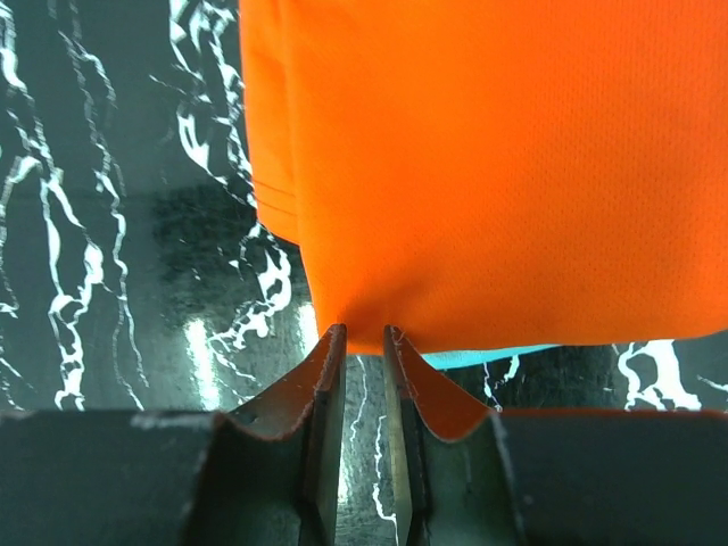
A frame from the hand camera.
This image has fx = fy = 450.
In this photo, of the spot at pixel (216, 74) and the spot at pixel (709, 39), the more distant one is the spot at pixel (216, 74).
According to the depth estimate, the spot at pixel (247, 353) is 0.212 meters from the camera.
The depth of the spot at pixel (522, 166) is 0.137 meters.
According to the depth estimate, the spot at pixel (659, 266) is 0.132 meters from the camera.
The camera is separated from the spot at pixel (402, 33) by 0.140 meters.
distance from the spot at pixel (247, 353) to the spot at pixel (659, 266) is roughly 0.170 meters
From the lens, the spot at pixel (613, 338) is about 0.142 meters away.
